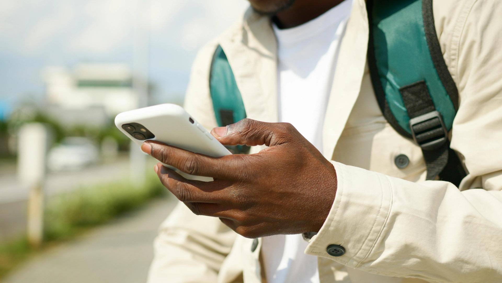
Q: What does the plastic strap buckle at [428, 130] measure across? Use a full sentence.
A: Side to side, the width of the plastic strap buckle at [428, 130] is about 3.9 cm.
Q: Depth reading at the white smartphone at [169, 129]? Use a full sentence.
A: In camera coordinates, the white smartphone at [169, 129] has a depth of 55.1 cm.
